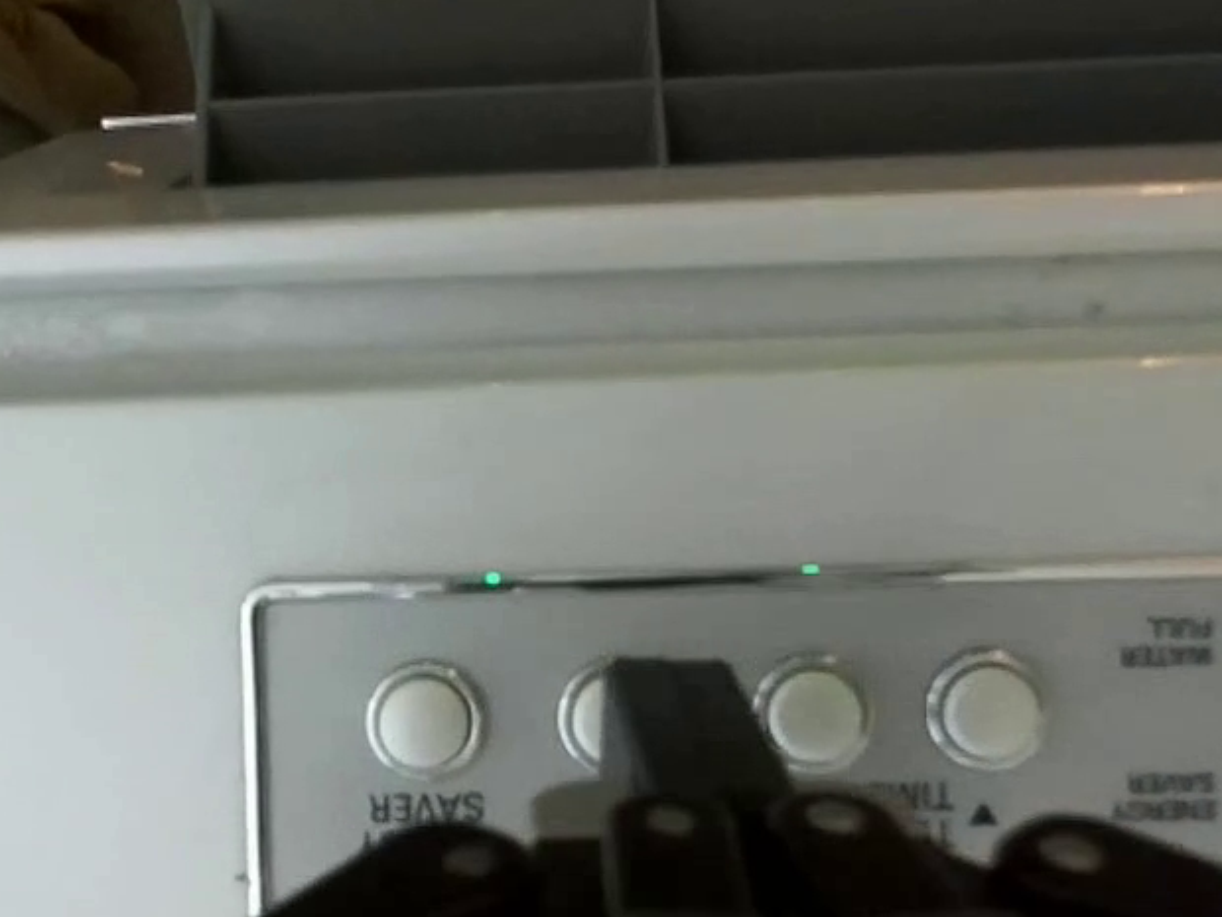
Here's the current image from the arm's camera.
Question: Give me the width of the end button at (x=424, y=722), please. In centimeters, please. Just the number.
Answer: 1.6

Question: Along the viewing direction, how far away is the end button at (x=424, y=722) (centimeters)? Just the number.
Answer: 19.6

